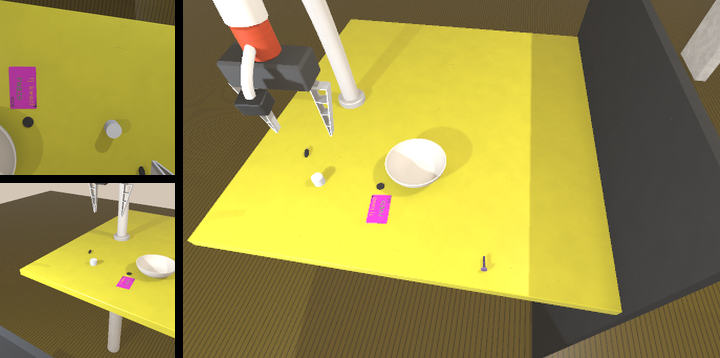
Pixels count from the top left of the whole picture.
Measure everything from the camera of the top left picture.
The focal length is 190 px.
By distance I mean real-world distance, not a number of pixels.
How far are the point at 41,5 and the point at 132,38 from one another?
1.002 meters

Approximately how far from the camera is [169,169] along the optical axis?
1.412ft

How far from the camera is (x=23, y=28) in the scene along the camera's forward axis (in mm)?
359

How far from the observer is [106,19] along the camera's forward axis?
1.223 ft

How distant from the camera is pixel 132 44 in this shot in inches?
15.14

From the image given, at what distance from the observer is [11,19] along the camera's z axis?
354 millimetres

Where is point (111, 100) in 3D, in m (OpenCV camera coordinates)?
(0.048, 0.027, 0.396)

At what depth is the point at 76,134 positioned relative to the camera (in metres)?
0.399

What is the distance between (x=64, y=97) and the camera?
386 millimetres

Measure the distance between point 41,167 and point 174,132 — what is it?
293mm

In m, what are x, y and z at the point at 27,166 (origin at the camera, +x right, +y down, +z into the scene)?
(-0.129, 0.170, 0.398)

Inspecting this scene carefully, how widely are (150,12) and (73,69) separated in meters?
1.097

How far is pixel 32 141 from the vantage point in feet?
1.286

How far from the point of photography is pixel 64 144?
399mm

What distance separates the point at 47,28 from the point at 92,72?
123 millimetres

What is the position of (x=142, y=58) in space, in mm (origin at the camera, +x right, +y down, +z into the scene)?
(109, -57, 390)

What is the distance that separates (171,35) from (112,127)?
0.214 m
